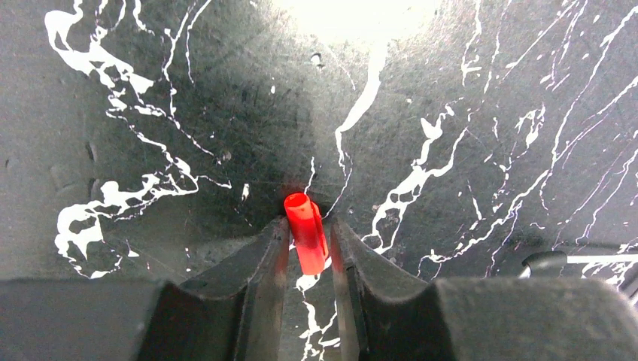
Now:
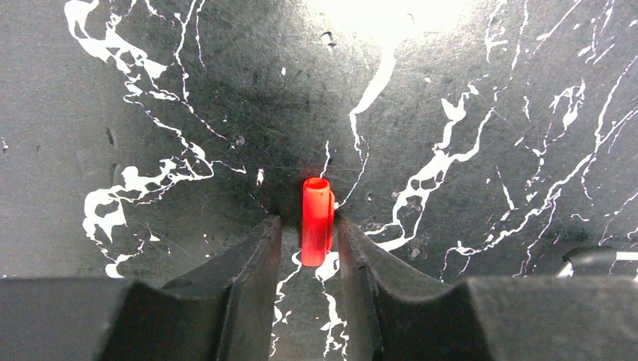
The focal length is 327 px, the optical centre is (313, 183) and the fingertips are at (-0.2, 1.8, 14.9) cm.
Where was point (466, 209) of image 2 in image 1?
[440, 220]
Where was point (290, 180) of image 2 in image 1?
[275, 194]
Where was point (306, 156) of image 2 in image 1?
[292, 172]
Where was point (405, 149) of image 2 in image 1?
[386, 164]
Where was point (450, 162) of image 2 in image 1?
[426, 176]
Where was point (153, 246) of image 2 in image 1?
[131, 262]
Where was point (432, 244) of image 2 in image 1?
[408, 252]
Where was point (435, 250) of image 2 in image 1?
[411, 258]
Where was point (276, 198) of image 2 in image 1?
[261, 212]
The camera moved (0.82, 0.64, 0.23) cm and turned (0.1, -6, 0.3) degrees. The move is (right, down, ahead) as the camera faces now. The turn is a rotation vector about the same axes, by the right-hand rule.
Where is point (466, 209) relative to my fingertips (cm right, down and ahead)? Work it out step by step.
Match in image 1: (440, 220)
Lens distortion: small
Without the rotation = (440, 220) rotated by (-0.1, 6, -0.3) degrees = (481, 222)
Parallax in x = 481 - 466 = 15 px
Pixels from centre = 481 - 313 = 168 px
Depth = (focal length * move right - pixels from centre * move ahead) / parallax = (327 * 0.82 - 168 * 0.23) / 15 = (268.14 - 38.64) / 15 = 229.5 / 15 = 15.3 cm
Right of the camera = (x - centre x) * depth / focal length = (466 - 313) * 15.3 / 327 = 7.2 cm
Down from the camera = (y - centre y) * depth / focal length = (209 - 183) * 15.3 / 327 = 1.2 cm
Offset = (right, down, depth) - fingertips = (7.2, 1.2, 15.3) - (-0.2, 1.8, 14.9) = (7.4, -0.6, 0.4) cm
Would the fingertips close on that exact spot? no
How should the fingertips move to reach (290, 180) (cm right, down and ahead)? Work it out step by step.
Match in image 1: (275, 194)
Lens distortion: small
Without the rotation = (275, 194) rotated by (-0.1, 6, -0.3) degrees = (309, 195)
Parallax in x = 309 - 290 = 19 px
Pixels from centre = 309 - 313 = -4 px
Depth = (focal length * move right - pixels from centre * move ahead) / parallax = (327 * 0.82 - (-4) * 0.23) / 19 = (268.14 - (-0.92)) / 19 = 269.06 / 19 = 14.2 cm
Right of the camera = (x - centre x) * depth / focal length = (290 - 313) * 14.2 / 327 = -1.0 cm
Down from the camera = (y - centre y) * depth / focal length = (180 - 183) * 14.2 / 327 = -0.1 cm
Offset = (right, down, depth) - fingertips = (-1.0, -0.1, 14.2) - (-0.2, 1.8, 14.9) = (-0.8, -1.9, -0.7) cm
Would the fingertips close on that exact spot? maybe
